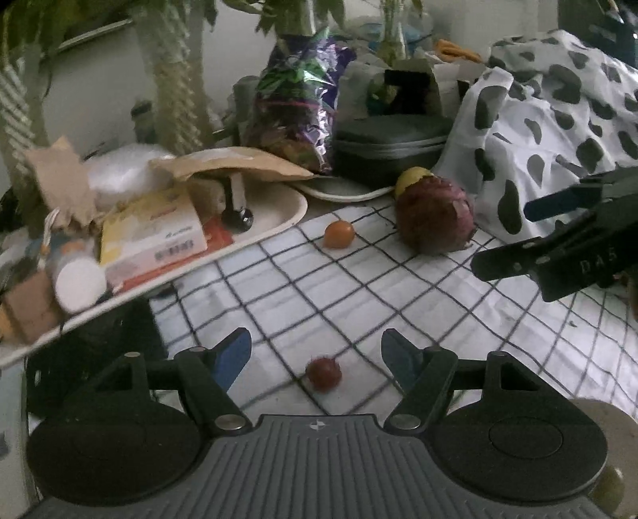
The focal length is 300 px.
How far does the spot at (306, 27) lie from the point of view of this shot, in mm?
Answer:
Looks like 328 mm.
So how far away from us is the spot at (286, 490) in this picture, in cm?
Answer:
Depth: 4.1 cm.
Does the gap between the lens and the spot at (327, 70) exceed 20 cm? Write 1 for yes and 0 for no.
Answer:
1
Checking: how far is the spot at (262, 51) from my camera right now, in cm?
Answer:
Roughly 68.6 cm from the viewpoint.
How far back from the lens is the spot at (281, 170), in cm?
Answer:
It's about 26.8 cm away.
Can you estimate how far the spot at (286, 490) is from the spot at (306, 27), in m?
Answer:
About 0.480 m.
